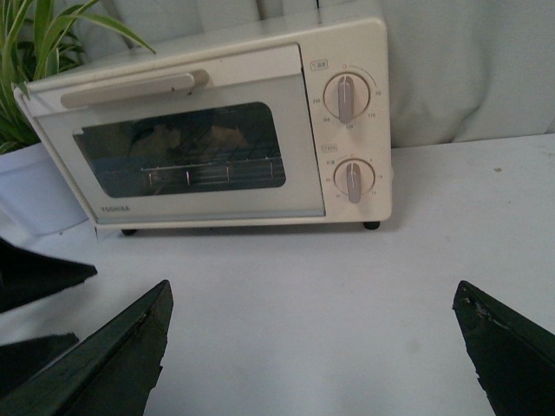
Prompt: The spot at pixel (482, 309) is less than 50 millimeters from camera, true?
Response: no

Prompt: Of the spot at pixel (115, 277) and the spot at pixel (334, 36), which lies nearer to the camera?
Response: the spot at pixel (334, 36)

Prompt: Give an estimate of the distance between the spot at pixel (191, 332) and the spot at pixel (482, 309). Answer in mm. No need to be exact.
Response: 270 millimeters

Prompt: Could you check if the spot at pixel (493, 142) is closer to the camera than 350 millimeters?
Response: no

Prompt: Estimate the camera's range to the spot at pixel (496, 20). Answer in mm. No need to be exact.
Response: 392 millimeters

Prompt: The spot at pixel (115, 277) from the spot at pixel (493, 142), distance? Answer in mm. No need to be exact.
Response: 537 millimeters

Prompt: Camera-to-spot at pixel (444, 141) range? Answer in mm. No need to be exact.
Response: 518 millimeters

